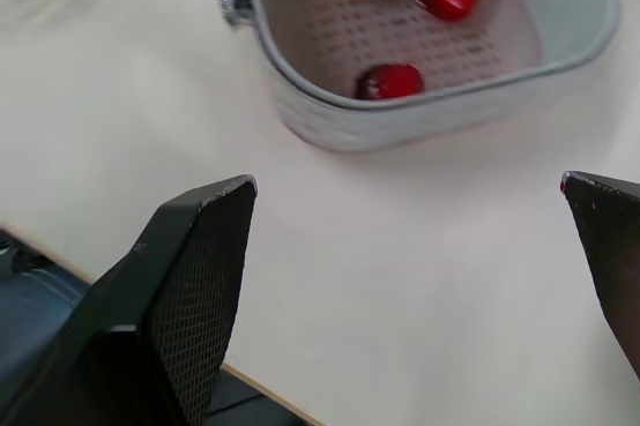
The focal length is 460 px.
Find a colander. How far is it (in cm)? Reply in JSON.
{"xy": [543, 21], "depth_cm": 21.2}
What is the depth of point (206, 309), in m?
0.069
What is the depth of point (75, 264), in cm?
19.3
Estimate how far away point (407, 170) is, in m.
0.223
